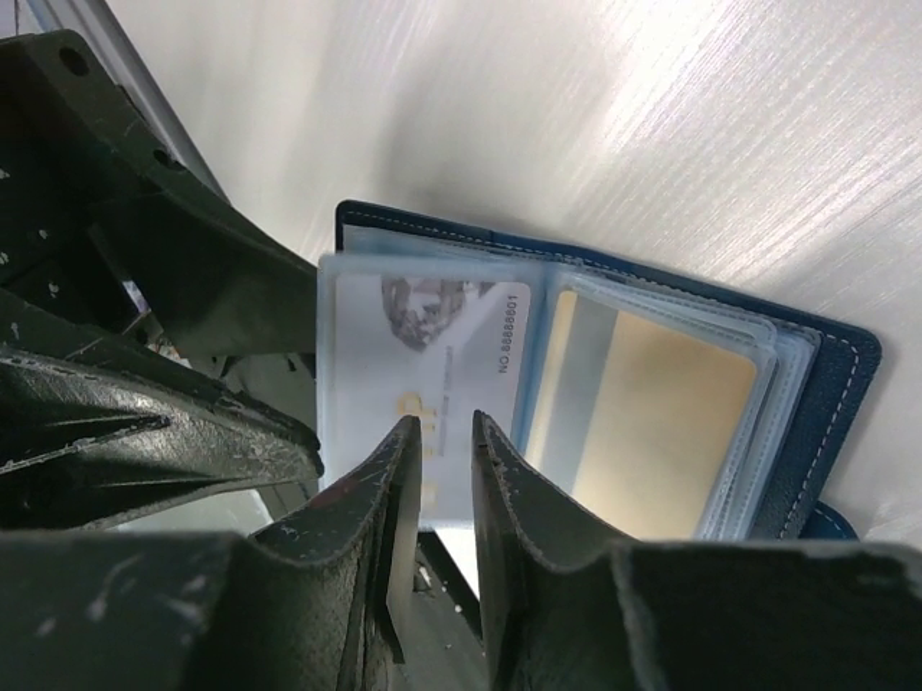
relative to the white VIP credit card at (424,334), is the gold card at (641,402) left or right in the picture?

right

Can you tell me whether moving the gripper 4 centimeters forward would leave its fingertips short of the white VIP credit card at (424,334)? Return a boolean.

false

